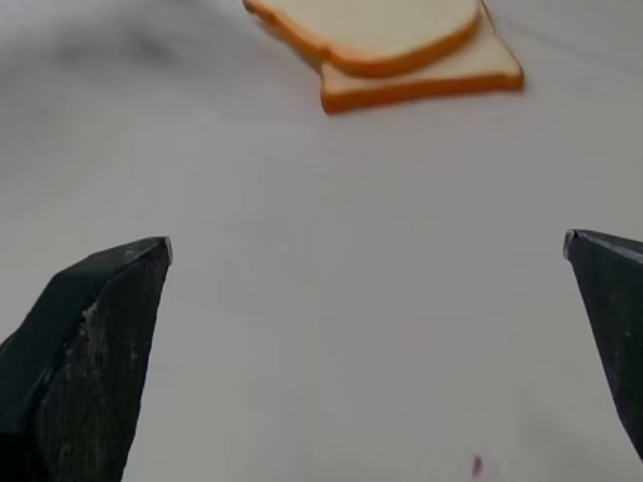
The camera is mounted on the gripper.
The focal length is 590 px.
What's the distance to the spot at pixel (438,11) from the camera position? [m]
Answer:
0.344
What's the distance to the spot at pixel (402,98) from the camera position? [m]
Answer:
0.317
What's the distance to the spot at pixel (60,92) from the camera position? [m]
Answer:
0.353
